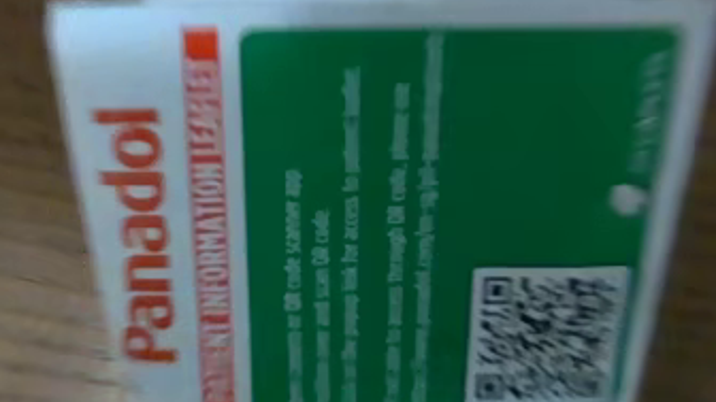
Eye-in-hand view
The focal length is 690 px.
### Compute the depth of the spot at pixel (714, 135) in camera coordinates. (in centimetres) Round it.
9 centimetres or so.

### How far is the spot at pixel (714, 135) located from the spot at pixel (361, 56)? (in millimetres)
Roughly 54 millimetres.

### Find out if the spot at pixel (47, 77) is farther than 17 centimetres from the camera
no

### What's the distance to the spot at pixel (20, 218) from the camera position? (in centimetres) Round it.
Roughly 9 centimetres.

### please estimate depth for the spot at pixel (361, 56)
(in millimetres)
Its depth is about 53 millimetres.

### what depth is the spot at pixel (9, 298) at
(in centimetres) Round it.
It's roughly 9 centimetres from the lens.

